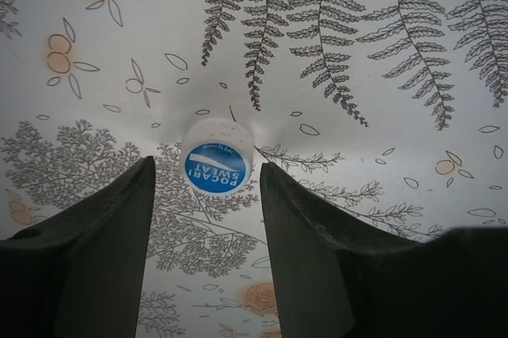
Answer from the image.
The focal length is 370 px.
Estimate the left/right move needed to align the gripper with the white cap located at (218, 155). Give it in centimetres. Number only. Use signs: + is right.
0.4
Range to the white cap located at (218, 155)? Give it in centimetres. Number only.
13.4
